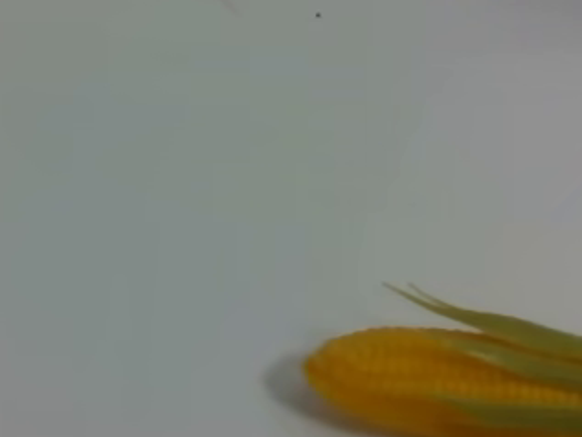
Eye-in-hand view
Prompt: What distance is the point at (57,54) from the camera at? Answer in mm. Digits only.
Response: 543

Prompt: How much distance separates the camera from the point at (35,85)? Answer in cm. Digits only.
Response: 52.9

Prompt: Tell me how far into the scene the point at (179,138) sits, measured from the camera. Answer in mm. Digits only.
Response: 515

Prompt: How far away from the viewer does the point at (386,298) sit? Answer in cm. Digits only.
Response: 46.9

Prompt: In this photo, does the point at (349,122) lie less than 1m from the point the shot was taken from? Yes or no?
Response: Yes

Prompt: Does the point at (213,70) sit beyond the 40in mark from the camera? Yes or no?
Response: No

